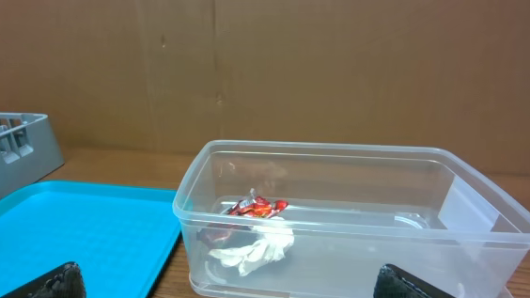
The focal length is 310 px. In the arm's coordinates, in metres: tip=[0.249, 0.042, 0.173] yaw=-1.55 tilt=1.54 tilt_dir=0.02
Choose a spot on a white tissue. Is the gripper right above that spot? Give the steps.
White tissue: pixel (245, 258)
Going straight down, the gripper lands: below the picture
Error right in the picture ≈ 0.014 m
Error up in the picture ≈ 0.153 m
Picture right, in the arm's axes = (cos(yaw), sin(yaw)) = (cos(-1.55), sin(-1.55)) = (0.021, -1.000)
Picture up, in the arm's axes = (-sin(yaw), cos(yaw)) = (1.000, 0.021)
Move = error right · picture right + error up · picture up = 0.014 · (0.021, -1.000) + 0.153 · (1.000, 0.021) = (0.153, -0.011) m
Target = tip + move = (0.249, 0.042) + (0.153, -0.011) = (0.402, 0.031) m
Distance to move = √(0.153² + (-0.011)²) = 0.153 m
Lined up (within 0.02 m)? 0.153 ≥ 0.02, so no
